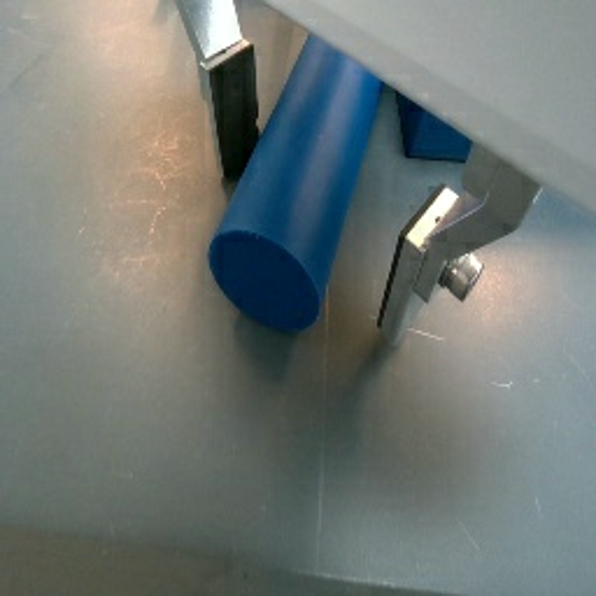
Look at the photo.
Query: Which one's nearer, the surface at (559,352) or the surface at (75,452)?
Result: surface at (75,452)
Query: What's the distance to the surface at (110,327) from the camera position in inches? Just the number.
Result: 5.3
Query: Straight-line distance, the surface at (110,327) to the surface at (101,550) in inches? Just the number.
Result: 2.3
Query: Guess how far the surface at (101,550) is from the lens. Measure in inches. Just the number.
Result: 4.1
